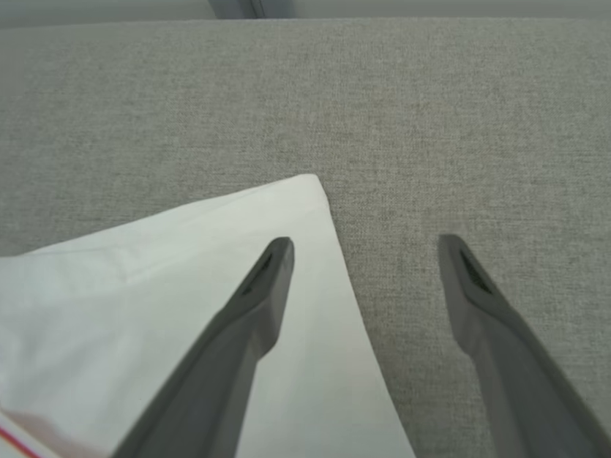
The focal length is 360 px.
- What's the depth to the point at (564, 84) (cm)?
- Roughly 15.5 centimeters from the viewpoint.
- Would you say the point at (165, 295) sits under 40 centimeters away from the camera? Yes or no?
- yes
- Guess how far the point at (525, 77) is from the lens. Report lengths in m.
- 0.159 meters, roughly.
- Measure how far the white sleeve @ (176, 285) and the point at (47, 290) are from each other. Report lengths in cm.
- They're about 4.8 centimeters apart.
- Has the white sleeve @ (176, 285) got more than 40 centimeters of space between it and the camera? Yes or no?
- no
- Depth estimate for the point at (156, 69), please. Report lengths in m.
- Close to 0.191 meters.
